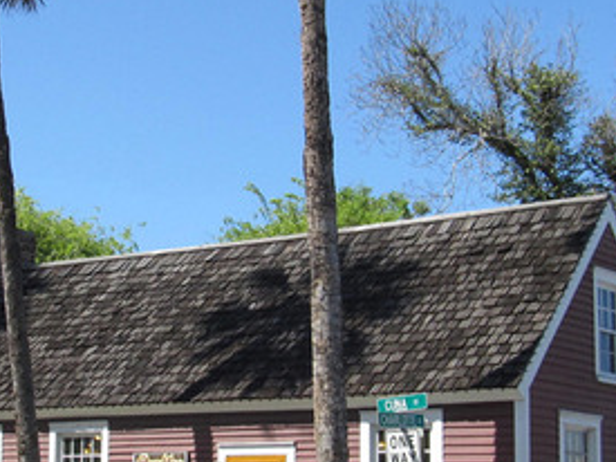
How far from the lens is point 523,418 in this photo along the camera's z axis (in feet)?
58.1

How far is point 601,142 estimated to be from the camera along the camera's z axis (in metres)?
37.7

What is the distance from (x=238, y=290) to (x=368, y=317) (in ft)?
9.28

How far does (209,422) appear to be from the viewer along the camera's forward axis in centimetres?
2026

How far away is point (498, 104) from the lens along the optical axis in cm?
3811

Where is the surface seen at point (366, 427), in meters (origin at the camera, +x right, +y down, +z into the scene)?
(0.69, 2.35, 18.77)

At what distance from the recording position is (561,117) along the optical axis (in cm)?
3788

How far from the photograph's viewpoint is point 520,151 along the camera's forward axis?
1495 inches

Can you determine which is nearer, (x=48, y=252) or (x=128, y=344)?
(x=128, y=344)

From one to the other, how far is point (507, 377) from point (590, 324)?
2.52m

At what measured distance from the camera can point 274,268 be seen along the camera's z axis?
22513 millimetres

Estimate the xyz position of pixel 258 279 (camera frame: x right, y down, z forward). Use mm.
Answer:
(-716, 694, 22363)

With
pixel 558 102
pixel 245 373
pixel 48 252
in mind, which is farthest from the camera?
pixel 48 252

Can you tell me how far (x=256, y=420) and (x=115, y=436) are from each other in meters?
2.37

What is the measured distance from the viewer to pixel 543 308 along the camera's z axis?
18589mm

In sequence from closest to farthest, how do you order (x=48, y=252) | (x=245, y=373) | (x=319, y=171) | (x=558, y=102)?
1. (x=319, y=171)
2. (x=245, y=373)
3. (x=558, y=102)
4. (x=48, y=252)

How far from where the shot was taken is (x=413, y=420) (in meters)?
15.7

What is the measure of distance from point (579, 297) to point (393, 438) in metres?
4.92

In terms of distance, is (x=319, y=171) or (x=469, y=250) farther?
(x=469, y=250)

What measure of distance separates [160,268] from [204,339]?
2.85 meters

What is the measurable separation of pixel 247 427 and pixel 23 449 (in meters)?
2.94

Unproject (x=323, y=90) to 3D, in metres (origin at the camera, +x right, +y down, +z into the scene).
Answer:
(0.17, -1.54, 17.07)
